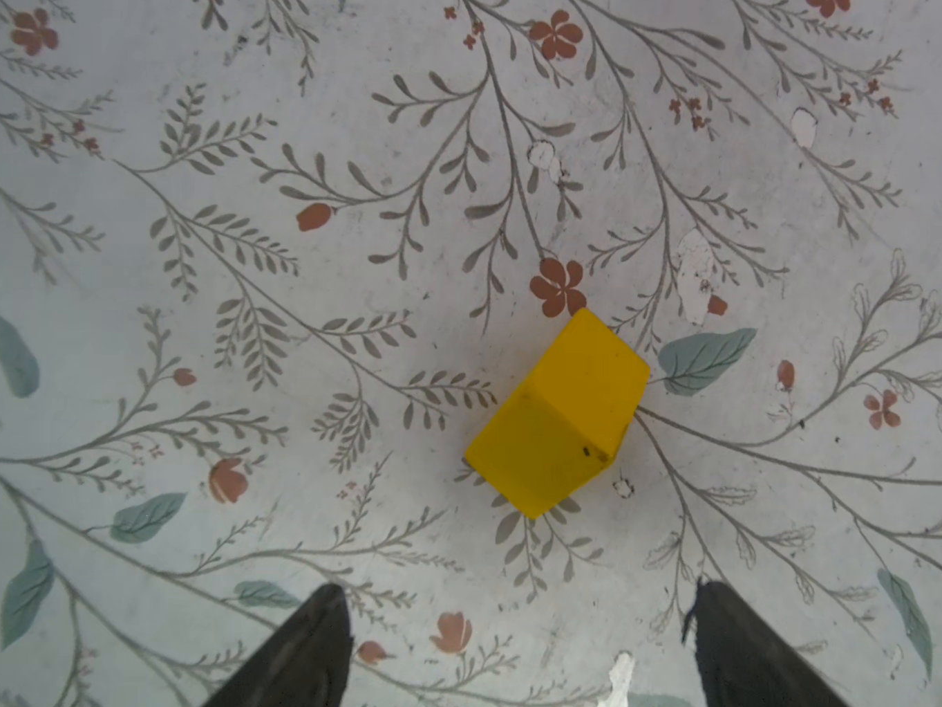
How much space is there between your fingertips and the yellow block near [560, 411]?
About 4.3 cm.

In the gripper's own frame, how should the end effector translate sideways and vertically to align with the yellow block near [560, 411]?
0.9 cm to the right; 2.1 cm up.

